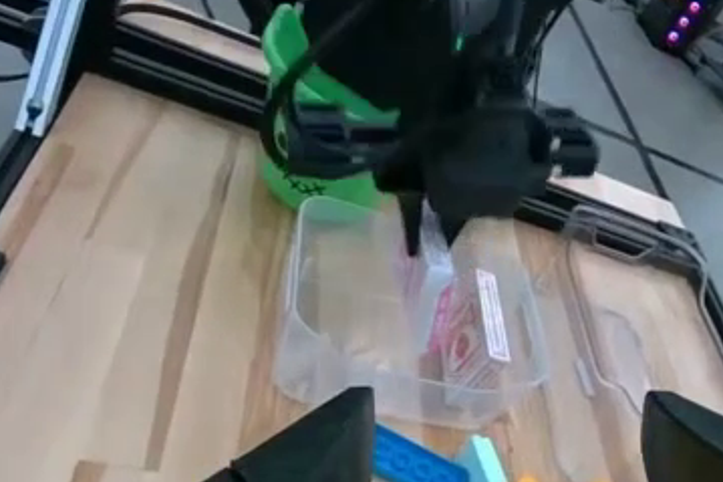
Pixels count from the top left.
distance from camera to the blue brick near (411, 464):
18.4 inches.
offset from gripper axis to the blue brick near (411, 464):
1.5 inches left / 8.6 inches down.
